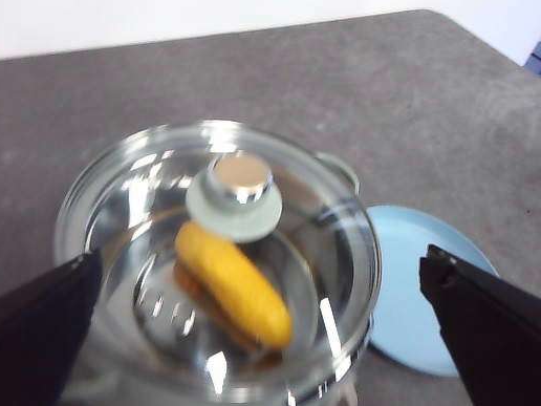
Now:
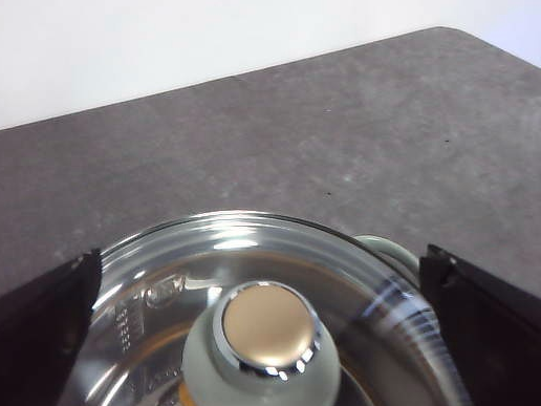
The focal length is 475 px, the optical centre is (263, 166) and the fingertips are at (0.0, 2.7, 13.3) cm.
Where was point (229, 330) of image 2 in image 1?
[217, 174]
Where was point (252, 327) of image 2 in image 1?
[231, 174]
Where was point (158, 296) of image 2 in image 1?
[167, 177]
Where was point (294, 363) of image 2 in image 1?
[253, 194]
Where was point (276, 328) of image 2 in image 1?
[245, 177]
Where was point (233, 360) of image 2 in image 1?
[218, 189]
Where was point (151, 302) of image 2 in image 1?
[160, 184]
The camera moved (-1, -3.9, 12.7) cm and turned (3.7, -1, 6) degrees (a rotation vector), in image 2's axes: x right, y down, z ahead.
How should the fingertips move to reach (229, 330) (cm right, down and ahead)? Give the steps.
Match in image 1: (217, 174)
Lens distortion: small
Corrected for the turn = (217, 174) rotated by (-3.7, 1, -6) degrees = (228, 209)
Disparity in y = 209 - 330 = -121 px
Pixels from centre = 209 - 166 = 43 px
Depth = (focal length * move down - pixels from centre * move ahead) / disparity = (475 * (-3.9) - 43 * 12.7) / (-121) = (-1852.5 - 546.1) / (-121) = -2398.6 / (-121) = 19.8 cm
Right of the camera = (x - centre x) * depth / focal length = (229 - 263) * 19.8 / 475 = -1.4 cm
Down from the camera = (y - centre y) * depth / focal length = (330 - 166) * 19.8 / 475 = 6.8 cm
Offset = (right, down, depth) - fingertips = (-1.4, 6.8, 19.8) - (0.0, 2.7, 13.3) = (-1.4, 4.1, 6.5) cm
Is that point where the fingertips would close? no
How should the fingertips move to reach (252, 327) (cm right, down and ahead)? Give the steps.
Match in image 1: (231, 174)
Lens distortion: small
Corrected for the turn = (231, 174) rotated by (-3.7, 1, -6) degrees = (242, 208)
Disparity in y = 208 - 327 = -119 px
Pixels from centre = 208 - 166 = 42 px
Depth = (focal length * move down - pixels from centre * move ahead) / disparity = (475 * (-3.9) - 42 * 12.7) / (-119) = (-1852.5 - 533.4) / (-119) = -2385.9 / (-119) = 20.0 cm
Right of the camera = (x - centre x) * depth / focal length = (252 - 263) * 20.0 / 475 = -0.5 cm
Down from the camera = (y - centre y) * depth / focal length = (327 - 166) * 20.0 / 475 = 6.8 cm
Offset = (right, down, depth) - fingertips = (-0.5, 6.8, 20.0) - (0.0, 2.7, 13.3) = (-0.5, 4.1, 6.7) cm
Is that point where the fingertips would close? no
